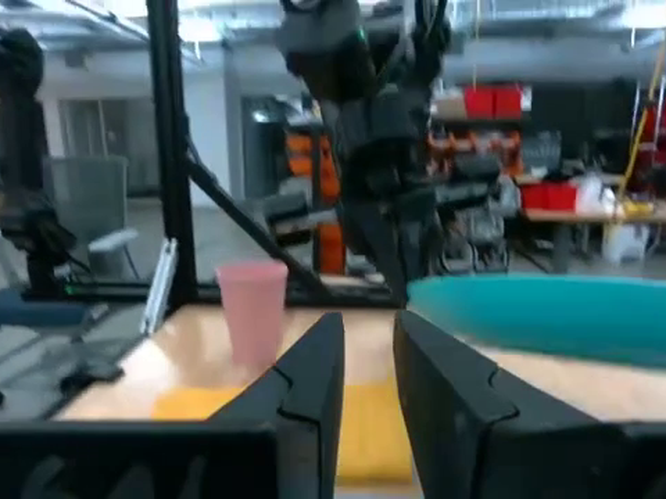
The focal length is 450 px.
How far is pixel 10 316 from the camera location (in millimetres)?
1741

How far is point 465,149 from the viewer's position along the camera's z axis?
7.102ft

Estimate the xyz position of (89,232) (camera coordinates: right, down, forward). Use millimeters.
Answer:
(-1123, -80, 2034)

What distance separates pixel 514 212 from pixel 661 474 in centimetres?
228.8

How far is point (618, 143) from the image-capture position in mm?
3778

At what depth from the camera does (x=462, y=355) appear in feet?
0.263

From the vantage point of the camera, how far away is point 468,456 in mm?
64

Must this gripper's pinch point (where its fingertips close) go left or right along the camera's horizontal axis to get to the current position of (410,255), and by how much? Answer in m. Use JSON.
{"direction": "right", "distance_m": 0.048}

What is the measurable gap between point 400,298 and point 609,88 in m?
4.479

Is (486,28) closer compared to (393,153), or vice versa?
(393,153)

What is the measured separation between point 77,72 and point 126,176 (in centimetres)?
305.4

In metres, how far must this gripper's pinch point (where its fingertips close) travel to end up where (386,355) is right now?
0.451

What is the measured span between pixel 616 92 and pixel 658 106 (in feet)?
1.139

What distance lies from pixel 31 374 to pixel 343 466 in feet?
7.913

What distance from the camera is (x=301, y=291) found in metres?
0.723

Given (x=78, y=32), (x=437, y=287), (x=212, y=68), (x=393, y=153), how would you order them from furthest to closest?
1. (x=212, y=68)
2. (x=78, y=32)
3. (x=393, y=153)
4. (x=437, y=287)

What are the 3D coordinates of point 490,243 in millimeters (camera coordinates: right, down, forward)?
(778, -30, 2236)

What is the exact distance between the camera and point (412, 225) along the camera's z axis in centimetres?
33.4

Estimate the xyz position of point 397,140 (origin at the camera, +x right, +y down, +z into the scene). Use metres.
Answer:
(0.045, -0.077, 0.317)

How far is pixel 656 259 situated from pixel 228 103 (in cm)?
438.6

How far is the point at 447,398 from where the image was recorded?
0.071 metres

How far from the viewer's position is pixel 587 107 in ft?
12.794

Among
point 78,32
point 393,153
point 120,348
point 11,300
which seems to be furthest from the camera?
point 78,32

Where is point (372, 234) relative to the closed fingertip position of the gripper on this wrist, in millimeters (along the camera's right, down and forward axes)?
(21, -30, 224)

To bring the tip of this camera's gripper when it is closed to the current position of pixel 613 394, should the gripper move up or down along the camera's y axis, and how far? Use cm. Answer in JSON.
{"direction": "down", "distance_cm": 12.7}

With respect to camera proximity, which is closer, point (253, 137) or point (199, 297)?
point (199, 297)

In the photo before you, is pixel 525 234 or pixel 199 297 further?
pixel 525 234
